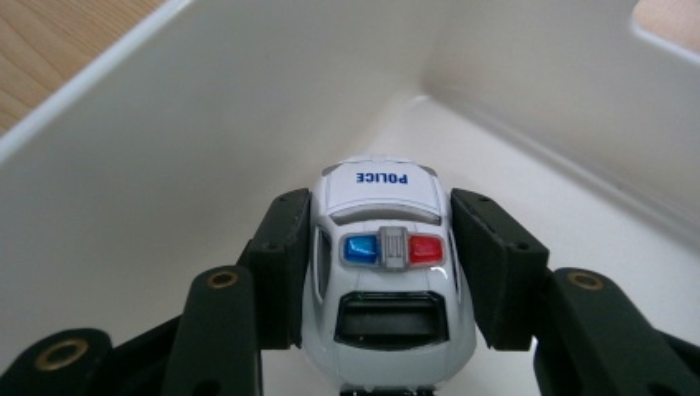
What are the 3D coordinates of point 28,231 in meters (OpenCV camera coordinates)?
(-0.056, 0.006, 0.062)

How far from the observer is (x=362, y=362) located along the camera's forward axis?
65mm

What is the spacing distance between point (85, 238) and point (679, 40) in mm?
244

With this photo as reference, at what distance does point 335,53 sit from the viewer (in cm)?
10.3

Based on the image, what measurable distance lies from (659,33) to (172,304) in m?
0.23

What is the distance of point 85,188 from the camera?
67 mm

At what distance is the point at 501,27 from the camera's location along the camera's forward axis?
0.410 ft

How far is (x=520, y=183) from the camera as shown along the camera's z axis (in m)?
0.14

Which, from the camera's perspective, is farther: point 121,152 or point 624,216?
point 624,216

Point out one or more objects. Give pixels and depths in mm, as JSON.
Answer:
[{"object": "white toy police car", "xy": [383, 281], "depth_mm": 70}]

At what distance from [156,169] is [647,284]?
16.5cm

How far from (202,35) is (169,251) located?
58mm

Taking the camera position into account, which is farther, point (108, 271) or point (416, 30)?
point (416, 30)

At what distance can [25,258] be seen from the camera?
0.212ft

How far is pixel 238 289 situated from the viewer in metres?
0.06

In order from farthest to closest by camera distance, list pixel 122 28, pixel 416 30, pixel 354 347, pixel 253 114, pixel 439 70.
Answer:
1. pixel 122 28
2. pixel 439 70
3. pixel 416 30
4. pixel 253 114
5. pixel 354 347

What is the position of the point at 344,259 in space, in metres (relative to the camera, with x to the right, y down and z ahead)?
(-0.001, 0.013, 0.072)

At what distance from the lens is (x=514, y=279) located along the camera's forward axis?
0.07m
